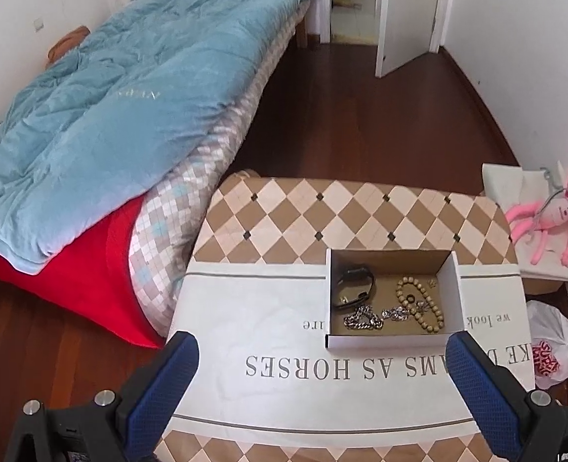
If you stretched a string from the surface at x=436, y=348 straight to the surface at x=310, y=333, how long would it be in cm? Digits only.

18.6

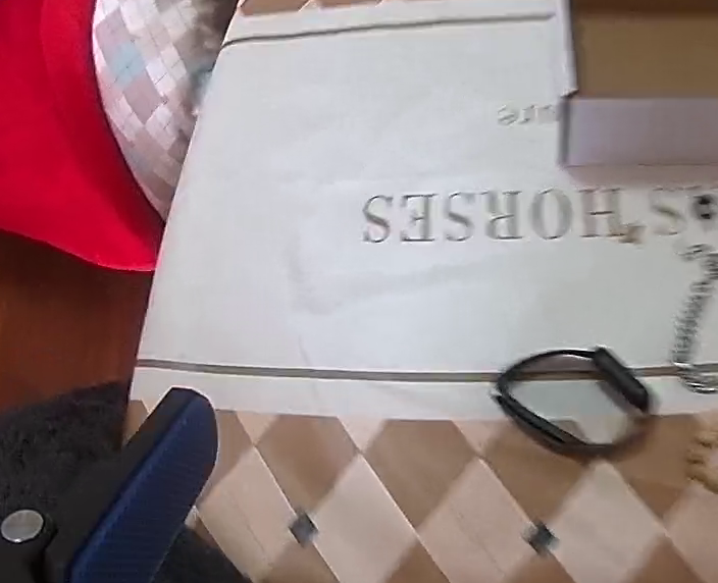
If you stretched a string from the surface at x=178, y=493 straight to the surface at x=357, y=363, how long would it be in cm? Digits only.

23.6

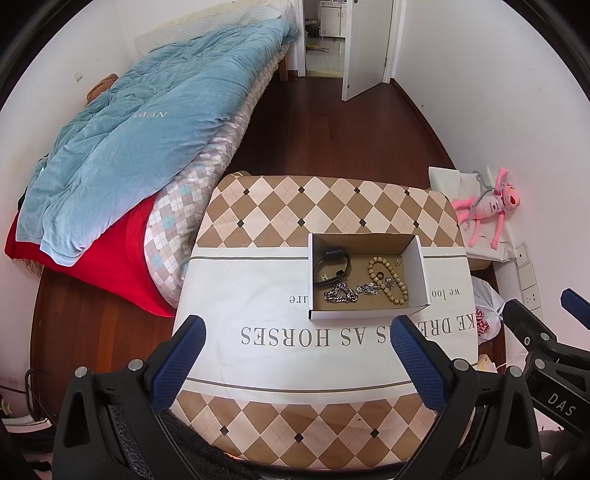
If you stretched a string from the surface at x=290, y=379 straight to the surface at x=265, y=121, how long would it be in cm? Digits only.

156.0

